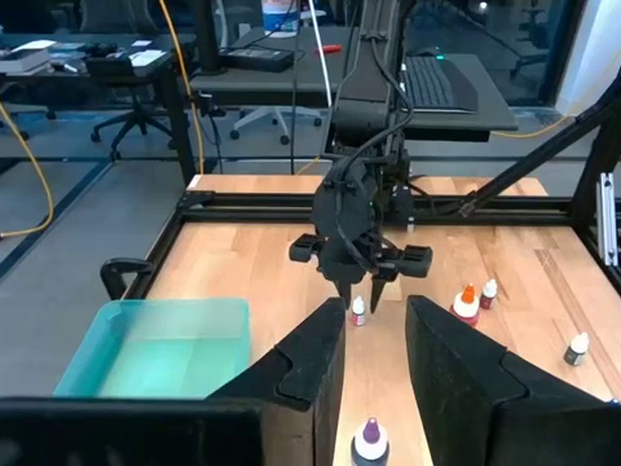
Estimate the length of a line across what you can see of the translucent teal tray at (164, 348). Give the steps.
Physical size: about 19.4 cm
Edges: (78, 348), (250, 348)
Apparent size = 250 - 78 = 172 px
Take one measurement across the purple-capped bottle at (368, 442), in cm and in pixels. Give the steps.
Physical size: about 3.1 cm
Edges: (352, 442), (388, 442)
Apparent size = 388 - 352 = 36 px
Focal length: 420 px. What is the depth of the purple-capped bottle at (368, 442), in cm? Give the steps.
Depth = focal length * physical size / apparent size = 420 * 3.1 / 36 = 36.2 cm
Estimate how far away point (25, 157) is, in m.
2.85
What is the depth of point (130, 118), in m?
3.03
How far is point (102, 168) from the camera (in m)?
2.70
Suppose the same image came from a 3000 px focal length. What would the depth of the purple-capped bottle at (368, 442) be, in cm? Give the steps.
Depth = focal length * physical size / apparent size = 3000 * 3.1 / 36 = 258.3 cm
